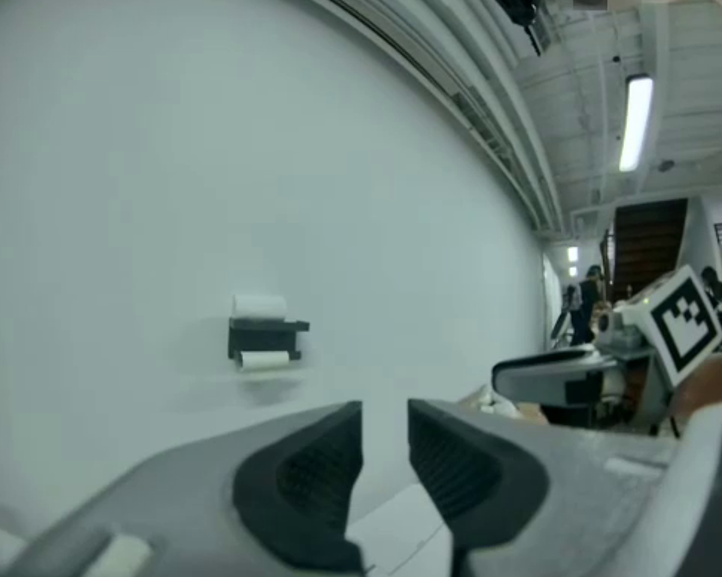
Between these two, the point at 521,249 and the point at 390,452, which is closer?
the point at 390,452

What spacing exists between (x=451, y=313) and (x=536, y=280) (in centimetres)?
258.7

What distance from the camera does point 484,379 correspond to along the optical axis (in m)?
1.247

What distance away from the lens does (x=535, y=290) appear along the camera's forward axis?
8.160ft

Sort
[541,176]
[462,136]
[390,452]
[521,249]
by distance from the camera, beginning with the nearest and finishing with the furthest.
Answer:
[390,452], [462,136], [541,176], [521,249]

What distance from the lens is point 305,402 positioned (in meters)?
0.535

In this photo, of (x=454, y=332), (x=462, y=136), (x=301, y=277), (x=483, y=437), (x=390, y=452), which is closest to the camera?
(x=483, y=437)

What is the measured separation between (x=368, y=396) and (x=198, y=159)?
79.0 cm

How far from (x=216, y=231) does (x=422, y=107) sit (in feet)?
4.356

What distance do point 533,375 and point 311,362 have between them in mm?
512

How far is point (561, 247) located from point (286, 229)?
15.190ft

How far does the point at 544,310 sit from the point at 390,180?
11.946ft

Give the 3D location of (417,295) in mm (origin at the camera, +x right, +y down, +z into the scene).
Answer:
(223, 26, 864)

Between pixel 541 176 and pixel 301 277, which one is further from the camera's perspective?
pixel 541 176

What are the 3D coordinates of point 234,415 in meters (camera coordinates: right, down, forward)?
(-0.281, 0.278, 0.422)

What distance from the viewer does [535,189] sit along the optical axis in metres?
1.832

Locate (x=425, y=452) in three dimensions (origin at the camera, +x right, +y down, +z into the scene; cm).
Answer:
(2.8, 7.4, 8.4)

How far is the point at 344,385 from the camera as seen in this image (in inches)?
24.13

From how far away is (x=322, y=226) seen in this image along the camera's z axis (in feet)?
2.043

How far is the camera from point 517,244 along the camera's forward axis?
2.016 meters

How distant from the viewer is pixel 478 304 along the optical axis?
1.236 m

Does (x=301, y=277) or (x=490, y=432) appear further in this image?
(x=301, y=277)

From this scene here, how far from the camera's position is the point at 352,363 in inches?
25.15
